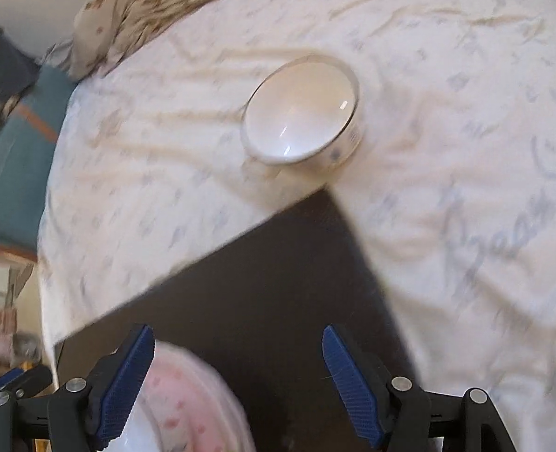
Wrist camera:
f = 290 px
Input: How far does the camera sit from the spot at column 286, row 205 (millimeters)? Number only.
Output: 267
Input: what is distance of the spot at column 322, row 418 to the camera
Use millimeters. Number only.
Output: 181
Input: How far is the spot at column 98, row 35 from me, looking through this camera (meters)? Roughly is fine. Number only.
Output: 0.72
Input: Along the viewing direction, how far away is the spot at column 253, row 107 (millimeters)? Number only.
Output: 258
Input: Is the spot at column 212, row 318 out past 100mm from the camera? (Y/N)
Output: Y
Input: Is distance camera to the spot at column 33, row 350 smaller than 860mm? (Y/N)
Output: N
